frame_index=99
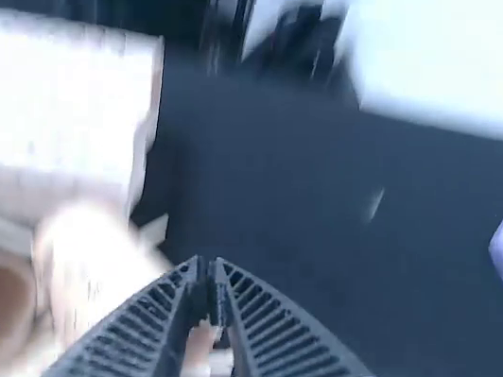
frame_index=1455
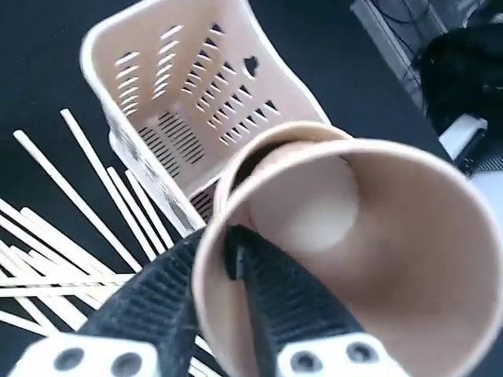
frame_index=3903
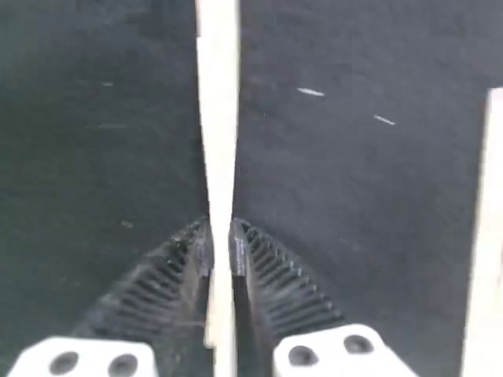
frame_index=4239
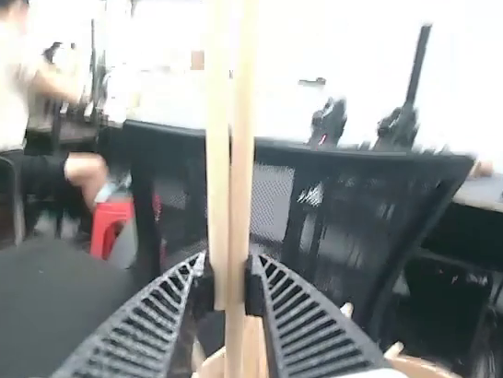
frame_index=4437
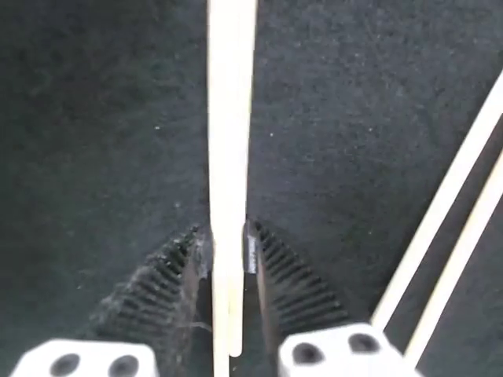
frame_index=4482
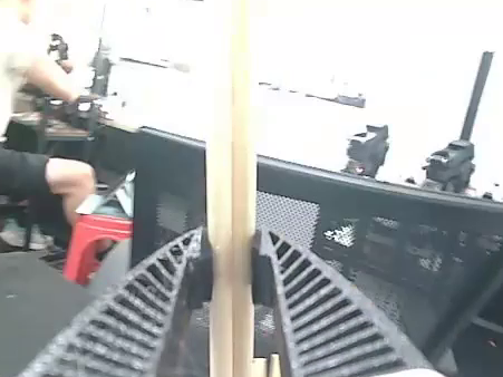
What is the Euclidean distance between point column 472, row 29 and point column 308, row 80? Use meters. 0.774
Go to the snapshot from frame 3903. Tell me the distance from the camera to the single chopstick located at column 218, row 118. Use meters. 0.117
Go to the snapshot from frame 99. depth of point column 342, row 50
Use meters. 1.052
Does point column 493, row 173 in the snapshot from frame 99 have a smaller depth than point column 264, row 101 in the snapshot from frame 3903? Nope
